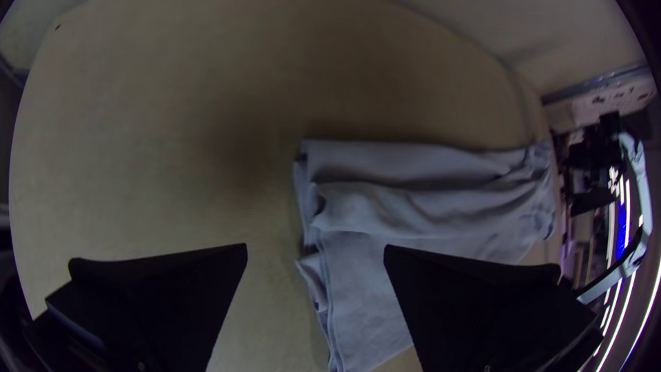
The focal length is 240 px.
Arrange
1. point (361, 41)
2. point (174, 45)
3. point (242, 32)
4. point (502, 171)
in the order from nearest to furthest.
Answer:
1. point (174, 45)
2. point (242, 32)
3. point (361, 41)
4. point (502, 171)

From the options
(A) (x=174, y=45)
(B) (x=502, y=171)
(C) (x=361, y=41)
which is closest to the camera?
(A) (x=174, y=45)

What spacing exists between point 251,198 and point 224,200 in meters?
0.018

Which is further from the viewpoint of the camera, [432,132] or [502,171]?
[502,171]

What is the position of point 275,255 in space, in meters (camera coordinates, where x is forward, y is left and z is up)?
(0.159, 0.028, -0.047)

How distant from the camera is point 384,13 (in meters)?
0.233

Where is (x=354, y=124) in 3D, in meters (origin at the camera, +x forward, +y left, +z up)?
(0.192, -0.032, 0.054)

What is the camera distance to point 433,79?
251 mm

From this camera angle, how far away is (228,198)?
0.496ft

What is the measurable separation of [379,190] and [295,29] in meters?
0.162

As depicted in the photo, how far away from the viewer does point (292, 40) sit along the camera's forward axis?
0.588 ft

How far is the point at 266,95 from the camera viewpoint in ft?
0.546

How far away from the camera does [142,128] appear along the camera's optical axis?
0.431 ft

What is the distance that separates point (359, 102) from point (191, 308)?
194mm

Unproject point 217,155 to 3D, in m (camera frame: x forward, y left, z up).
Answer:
(0.151, 0.066, 0.023)

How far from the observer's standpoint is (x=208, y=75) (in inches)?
5.96

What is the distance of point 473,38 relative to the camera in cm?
31.6

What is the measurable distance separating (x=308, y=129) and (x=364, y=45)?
121 mm

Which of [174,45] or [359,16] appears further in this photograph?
[359,16]

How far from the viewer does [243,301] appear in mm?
148

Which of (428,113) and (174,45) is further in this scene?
(428,113)

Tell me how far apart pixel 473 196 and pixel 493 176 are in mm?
79

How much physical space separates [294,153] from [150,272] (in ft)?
0.442
